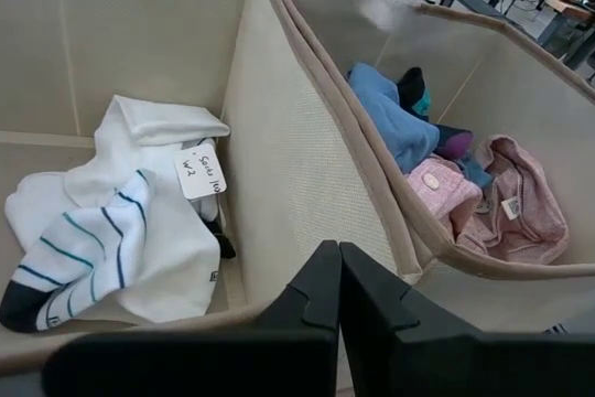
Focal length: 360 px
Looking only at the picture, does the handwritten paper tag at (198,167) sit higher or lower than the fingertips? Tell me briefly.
The handwritten paper tag at (198,167) is higher in the picture.

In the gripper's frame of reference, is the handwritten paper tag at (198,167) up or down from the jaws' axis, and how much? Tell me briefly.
You'd move 2.9cm down.

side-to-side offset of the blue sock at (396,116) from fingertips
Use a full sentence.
The arm's lateral step to align the jaws with the blue sock at (396,116) is 6.9cm right.

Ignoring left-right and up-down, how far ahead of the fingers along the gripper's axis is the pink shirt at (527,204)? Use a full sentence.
Along the gripper's pointing direction, the pink shirt at (527,204) lies ahead of the fingertips by 24.2cm.

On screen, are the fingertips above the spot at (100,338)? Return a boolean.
True.

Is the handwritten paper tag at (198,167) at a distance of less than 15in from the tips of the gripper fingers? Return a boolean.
true

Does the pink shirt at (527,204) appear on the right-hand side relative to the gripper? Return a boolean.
true

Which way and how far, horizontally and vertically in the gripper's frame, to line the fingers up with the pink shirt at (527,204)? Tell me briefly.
Shift 21.5cm right and 7.6cm down.

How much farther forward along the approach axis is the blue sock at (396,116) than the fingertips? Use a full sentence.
The fingertips would draw even with the blue sock at (396,116) after a forward move of 22.6cm.

